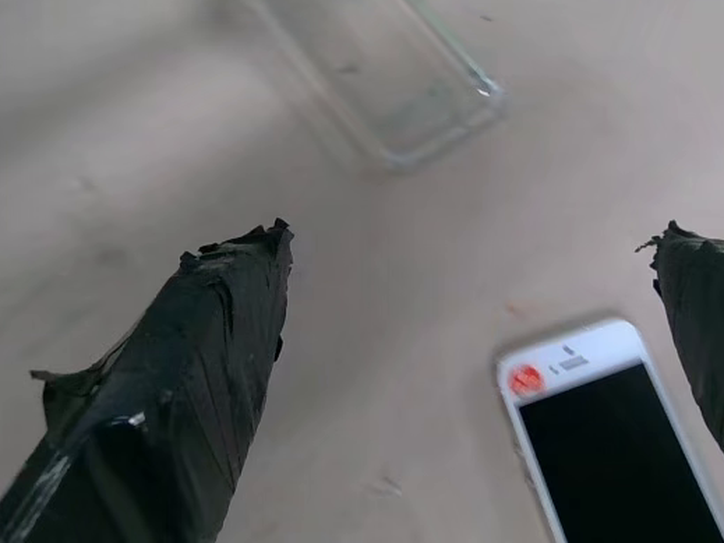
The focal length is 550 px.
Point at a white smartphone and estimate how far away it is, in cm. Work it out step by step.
Pixel: (565, 378)
Edges: (532, 481), (677, 423)
Apparent size = √((677 - 532)² + (481 - 423)²) = 156 px
True size ≈ 5.3 cm
Depth = focal length · true size / apparent size = 550 · 5.3 / 156 = 18.7 cm
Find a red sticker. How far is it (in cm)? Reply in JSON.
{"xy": [525, 381], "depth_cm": 18.5}
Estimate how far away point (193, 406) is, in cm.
6.3
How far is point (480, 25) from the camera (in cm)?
24.6
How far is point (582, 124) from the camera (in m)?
0.228
